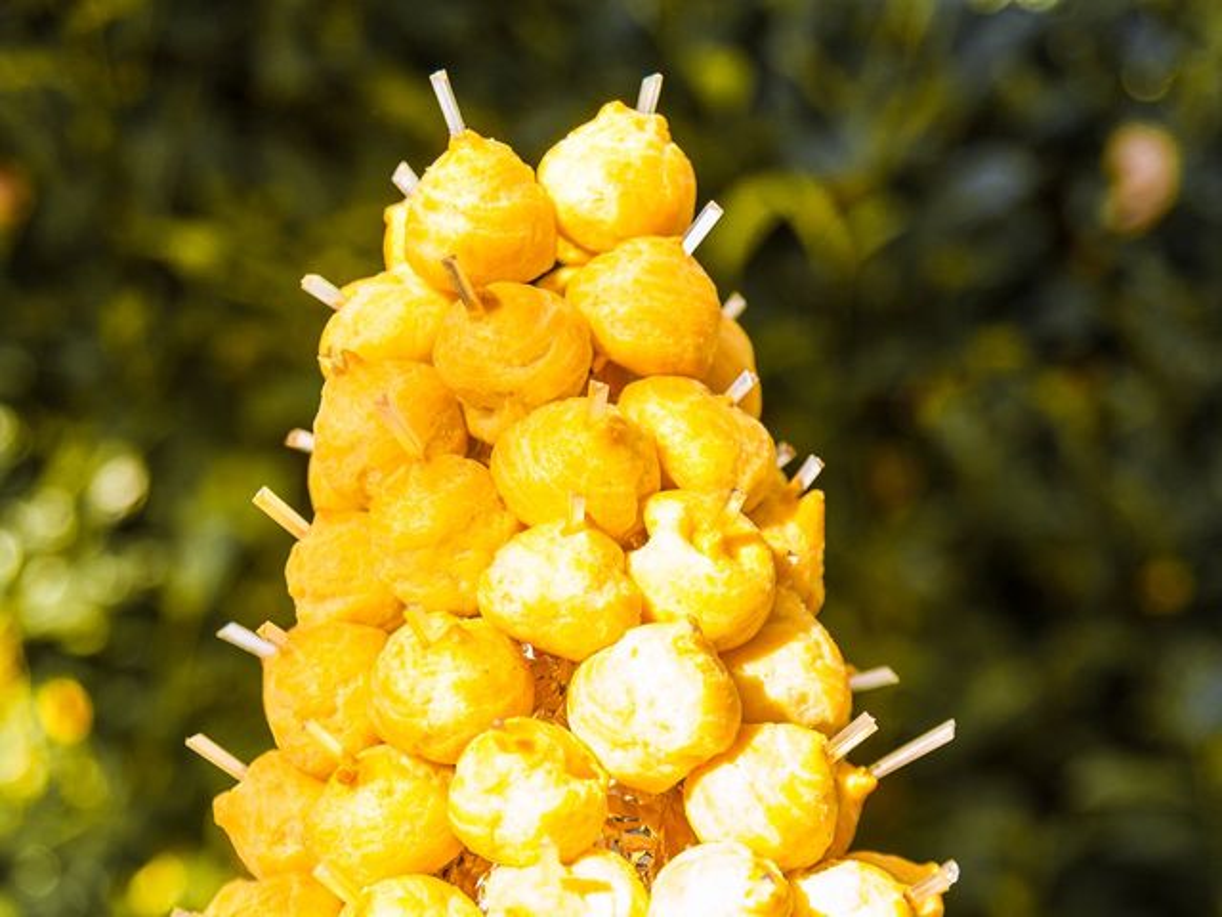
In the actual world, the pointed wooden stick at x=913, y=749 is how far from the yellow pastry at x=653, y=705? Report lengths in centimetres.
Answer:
around 6.5 cm
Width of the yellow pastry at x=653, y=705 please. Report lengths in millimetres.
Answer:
around 36 mm
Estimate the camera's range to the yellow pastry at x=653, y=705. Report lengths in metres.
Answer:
around 0.512 m
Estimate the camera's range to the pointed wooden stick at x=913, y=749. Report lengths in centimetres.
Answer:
around 53.4 cm
